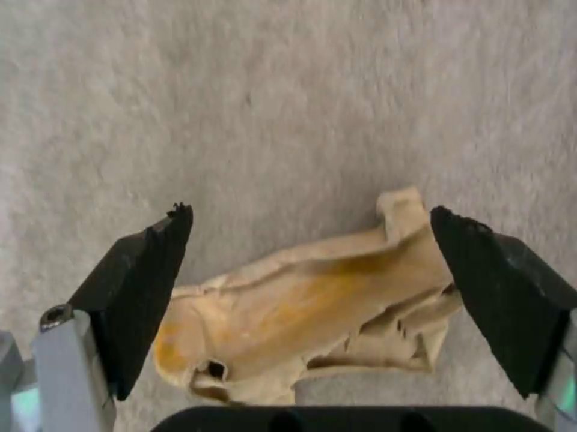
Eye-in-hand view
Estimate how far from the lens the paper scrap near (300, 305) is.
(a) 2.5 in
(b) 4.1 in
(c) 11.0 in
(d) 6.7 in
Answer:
(d)
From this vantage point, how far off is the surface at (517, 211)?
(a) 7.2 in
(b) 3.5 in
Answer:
(a)
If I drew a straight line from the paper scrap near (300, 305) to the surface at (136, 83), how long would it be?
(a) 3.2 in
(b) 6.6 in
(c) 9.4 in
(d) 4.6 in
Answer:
(b)
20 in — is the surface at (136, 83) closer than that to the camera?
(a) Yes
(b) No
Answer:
(a)
